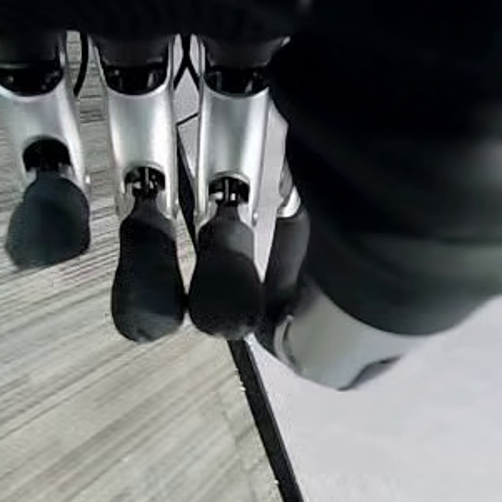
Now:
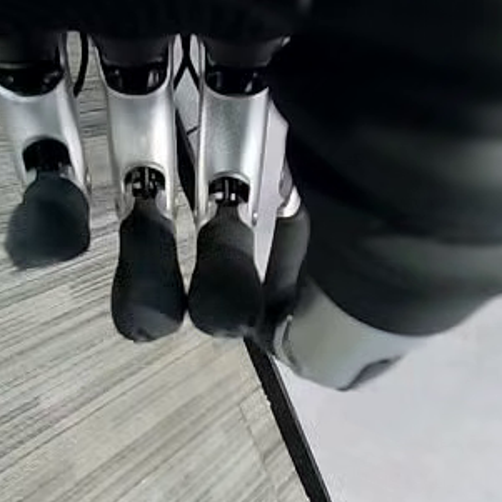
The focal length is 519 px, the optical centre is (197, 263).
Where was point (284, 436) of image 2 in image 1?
[256, 420]
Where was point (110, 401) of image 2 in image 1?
[96, 380]
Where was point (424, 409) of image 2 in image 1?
[391, 394]
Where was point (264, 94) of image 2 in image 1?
on the gripper
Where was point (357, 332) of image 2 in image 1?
on the gripper
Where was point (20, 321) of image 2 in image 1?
[12, 299]
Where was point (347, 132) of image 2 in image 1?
on the gripper
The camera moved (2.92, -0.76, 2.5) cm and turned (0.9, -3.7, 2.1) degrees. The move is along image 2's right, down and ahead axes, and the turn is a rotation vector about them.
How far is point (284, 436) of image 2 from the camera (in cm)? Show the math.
Same point in image 1: (256, 420)
Lens distortion: small
With the camera's turn undone = (256, 420) rotated by (-0.9, 3.7, -2.1) degrees = (297, 428)
Disparity in x = 297 - 284 = 13 px
Pixels from centre = 297 - 197 = 100 px
Depth = (focal length * move right - pixels from centre * move ahead) / disparity = (519 * 2.92 - 100 * 2.5) / 13 = (1515.48 - 250) / 13 = 1265.48 / 13 = 97.3 cm
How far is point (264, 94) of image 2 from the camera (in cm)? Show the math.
Same point in image 1: it moves with the camera, so can't triangulate
Estimated depth: about 12.4 cm
